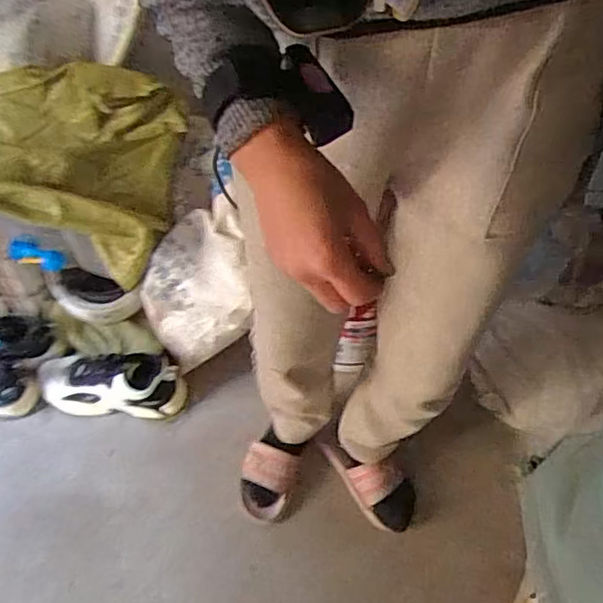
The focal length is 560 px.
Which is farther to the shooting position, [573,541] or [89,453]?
[89,453]

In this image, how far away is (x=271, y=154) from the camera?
0.351 m

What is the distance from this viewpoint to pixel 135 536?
951 mm

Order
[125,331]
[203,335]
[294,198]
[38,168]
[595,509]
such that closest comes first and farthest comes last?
[294,198]
[595,509]
[38,168]
[203,335]
[125,331]

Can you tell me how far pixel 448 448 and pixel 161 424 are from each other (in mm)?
552

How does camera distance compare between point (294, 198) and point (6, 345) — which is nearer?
point (294, 198)

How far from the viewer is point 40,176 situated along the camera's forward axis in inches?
32.93

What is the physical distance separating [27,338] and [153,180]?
0.439 m

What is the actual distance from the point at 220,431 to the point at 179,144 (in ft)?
1.743

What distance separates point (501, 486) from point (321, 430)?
0.341 metres

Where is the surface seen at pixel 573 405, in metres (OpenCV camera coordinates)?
(0.455, 0.174, 0.932)

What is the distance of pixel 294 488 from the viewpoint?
97.7 centimetres

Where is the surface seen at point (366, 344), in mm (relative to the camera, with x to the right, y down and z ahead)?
(121, 81, 1035)

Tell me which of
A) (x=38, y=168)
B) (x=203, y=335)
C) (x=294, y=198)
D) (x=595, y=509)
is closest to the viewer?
(x=294, y=198)

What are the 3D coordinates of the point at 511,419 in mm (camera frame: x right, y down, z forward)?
(397, 223, 1051)

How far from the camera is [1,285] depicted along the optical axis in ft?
3.622

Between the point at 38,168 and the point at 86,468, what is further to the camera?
the point at 86,468

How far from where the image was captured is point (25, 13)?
39.85 inches

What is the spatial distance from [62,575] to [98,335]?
451 millimetres

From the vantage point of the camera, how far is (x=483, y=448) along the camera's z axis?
104.4 cm

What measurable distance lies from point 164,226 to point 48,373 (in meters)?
0.434

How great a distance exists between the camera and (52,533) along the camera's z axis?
0.964 m

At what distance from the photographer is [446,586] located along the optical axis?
3.006ft
